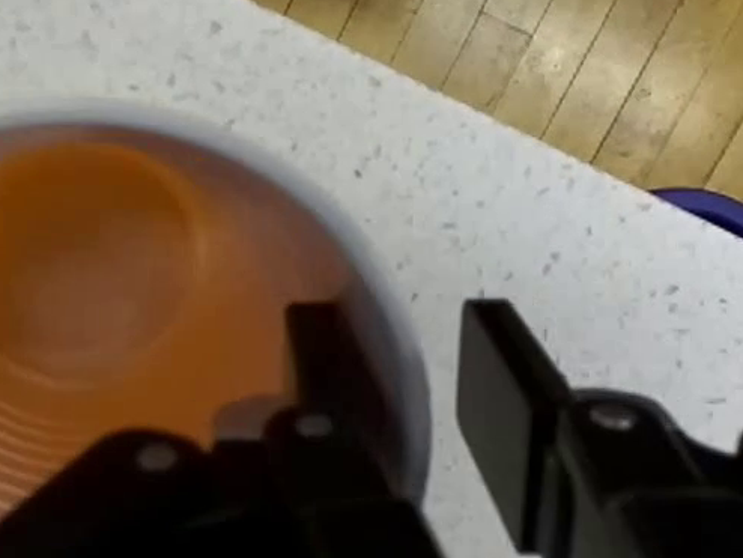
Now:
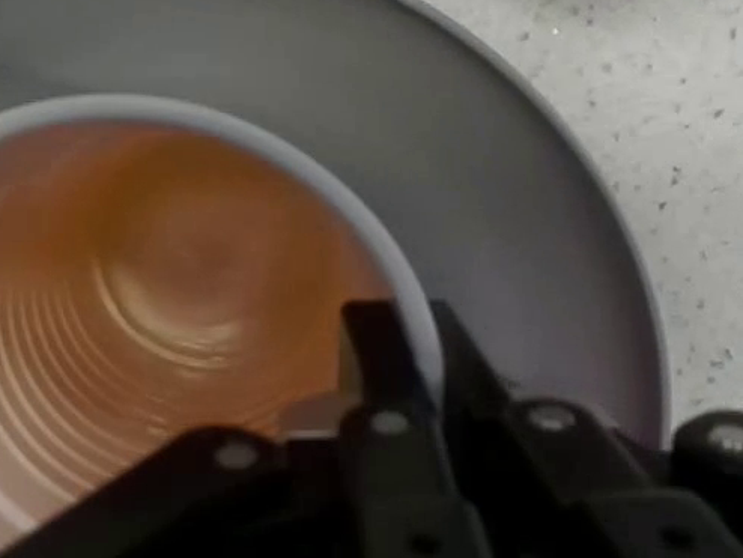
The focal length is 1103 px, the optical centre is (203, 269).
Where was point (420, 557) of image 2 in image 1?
on the gripper
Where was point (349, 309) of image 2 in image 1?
on the gripper
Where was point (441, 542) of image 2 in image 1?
on the gripper
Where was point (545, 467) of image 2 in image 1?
on the gripper
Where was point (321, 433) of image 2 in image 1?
on the gripper
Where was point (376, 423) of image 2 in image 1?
on the gripper
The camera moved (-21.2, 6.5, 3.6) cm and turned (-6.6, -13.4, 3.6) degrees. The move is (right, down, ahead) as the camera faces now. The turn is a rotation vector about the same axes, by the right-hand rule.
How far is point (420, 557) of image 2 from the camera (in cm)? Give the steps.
Match in image 1: it moves with the camera, so can't triangulate
Depth ~ 9.7 cm
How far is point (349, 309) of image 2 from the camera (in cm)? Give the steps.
Match in image 1: it moves with the camera, so can't triangulate
Depth ~ 16.6 cm
